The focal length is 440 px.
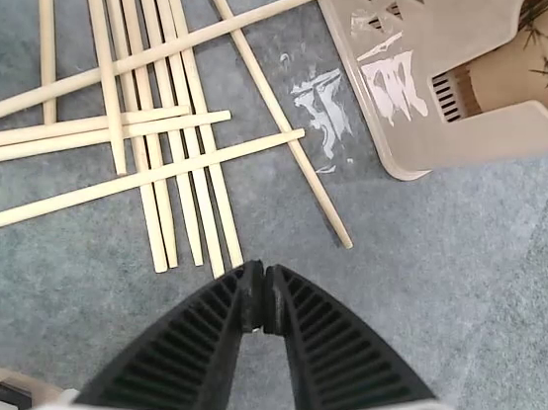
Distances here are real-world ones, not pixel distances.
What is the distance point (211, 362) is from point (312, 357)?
21 millimetres

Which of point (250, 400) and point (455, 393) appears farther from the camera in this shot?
point (455, 393)

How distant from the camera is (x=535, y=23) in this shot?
0.501 ft

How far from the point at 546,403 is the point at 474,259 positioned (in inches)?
4.60

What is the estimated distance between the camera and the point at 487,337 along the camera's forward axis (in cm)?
27.8

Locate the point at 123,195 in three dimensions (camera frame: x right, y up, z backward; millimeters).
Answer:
(-69, 5, -210)

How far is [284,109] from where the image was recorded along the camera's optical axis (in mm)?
238

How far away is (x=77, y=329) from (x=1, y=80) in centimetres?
11.1

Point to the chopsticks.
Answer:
(163,133)

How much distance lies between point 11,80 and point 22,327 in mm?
105

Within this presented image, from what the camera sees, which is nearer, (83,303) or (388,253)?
(83,303)

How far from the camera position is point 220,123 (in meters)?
0.226

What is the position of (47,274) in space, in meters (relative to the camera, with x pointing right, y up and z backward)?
(-0.097, -0.030, -0.198)

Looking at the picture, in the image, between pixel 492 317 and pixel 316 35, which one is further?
pixel 492 317

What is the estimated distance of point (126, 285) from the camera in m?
0.208

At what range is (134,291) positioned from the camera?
0.209 metres

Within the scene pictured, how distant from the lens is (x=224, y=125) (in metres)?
0.227

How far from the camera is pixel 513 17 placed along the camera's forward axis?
0.499 ft
